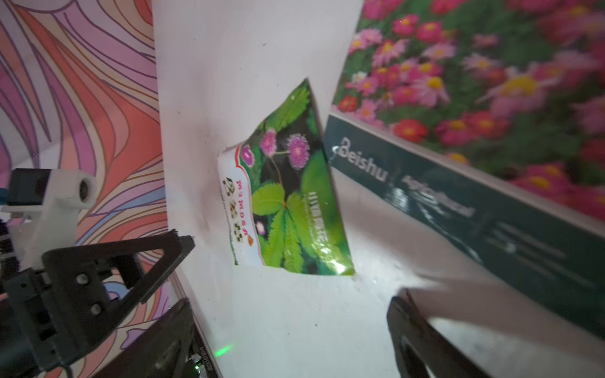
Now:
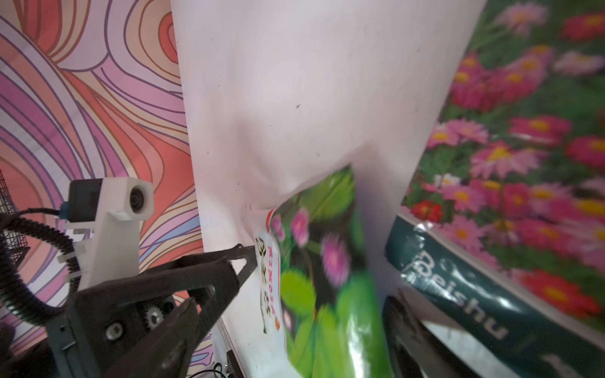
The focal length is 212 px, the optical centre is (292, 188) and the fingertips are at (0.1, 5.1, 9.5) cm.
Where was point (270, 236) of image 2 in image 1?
[239, 168]
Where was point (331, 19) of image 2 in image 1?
out of view
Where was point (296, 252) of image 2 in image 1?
[265, 167]
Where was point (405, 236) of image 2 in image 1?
[333, 128]
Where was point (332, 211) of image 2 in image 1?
[294, 116]
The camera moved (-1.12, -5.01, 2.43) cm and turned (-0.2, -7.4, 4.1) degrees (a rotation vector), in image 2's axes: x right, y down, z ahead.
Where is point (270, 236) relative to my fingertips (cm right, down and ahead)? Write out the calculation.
In image 1: (239, 168)
Lens distortion: small, but non-square pixels can throw off triangulation
Depth by eye ~ 15.2 cm
Right of the camera ~ -1.6 cm
Down from the camera ~ 3.2 cm
From the fingertips = (right, down, depth) - fingertips = (-1.6, 3.2, 15.2) - (0.1, 5.1, 9.5) = (-1.7, -1.9, 5.7) cm
Would the fingertips close on that exact spot? no
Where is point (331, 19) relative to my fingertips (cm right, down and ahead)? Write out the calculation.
In image 1: out of view, so can't triangulate
Depth by eye ~ 9.8 cm
Right of the camera ~ 1.8 cm
Down from the camera ~ -7.4 cm
From the fingertips = (right, down, depth) - fingertips = (1.8, -7.4, 9.8) - (0.1, 5.1, 9.5) = (1.7, -12.5, 0.3) cm
Would the fingertips close on that exact spot? no
